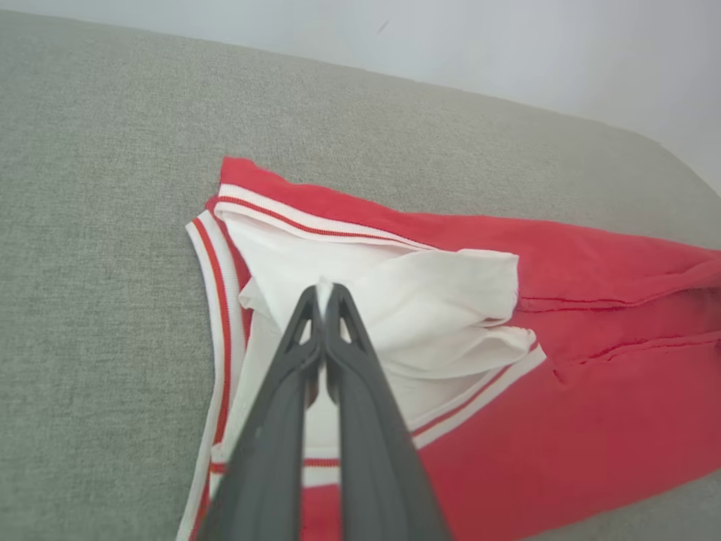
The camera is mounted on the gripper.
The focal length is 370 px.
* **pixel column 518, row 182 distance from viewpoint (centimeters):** 31
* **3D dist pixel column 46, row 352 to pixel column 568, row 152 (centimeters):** 46
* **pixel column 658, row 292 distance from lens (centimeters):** 27
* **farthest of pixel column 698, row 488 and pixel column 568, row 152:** pixel column 568, row 152
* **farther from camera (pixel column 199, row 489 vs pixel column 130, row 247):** pixel column 130, row 247
